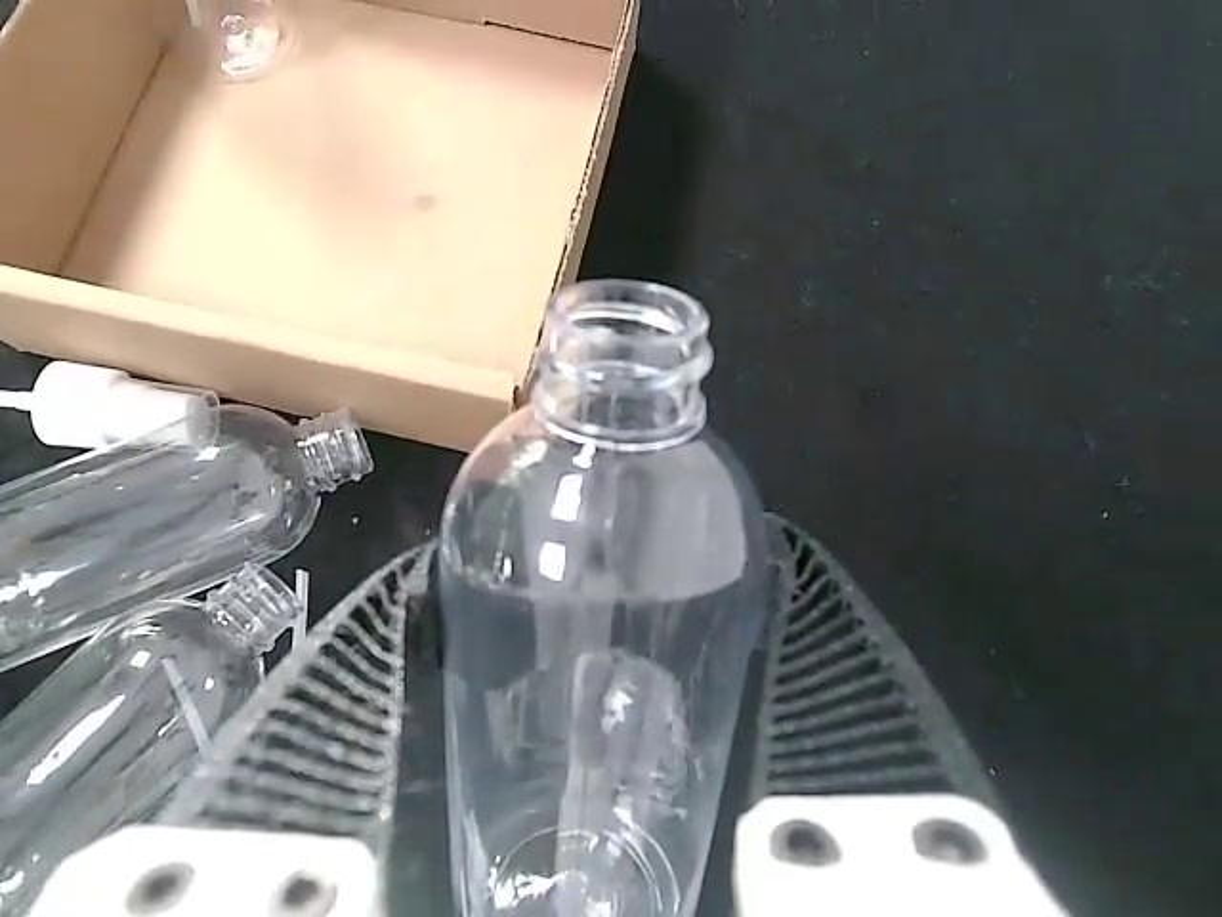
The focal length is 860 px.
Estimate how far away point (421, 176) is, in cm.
27.4
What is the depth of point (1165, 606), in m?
0.227
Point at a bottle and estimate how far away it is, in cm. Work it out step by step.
Pixel: (117, 530)
Endpoints: (139, 447), (197, 590)
Span in pixels = √((197 - 139)² + (590 - 447)²) = 154 px
Real span ≈ 4.1 cm
Depth = focal length × real span / span in pixels = 860 × 4.1 / 154 = 22.9 cm
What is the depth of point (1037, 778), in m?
0.213
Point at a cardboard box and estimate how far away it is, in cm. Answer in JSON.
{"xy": [350, 228], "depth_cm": 26.8}
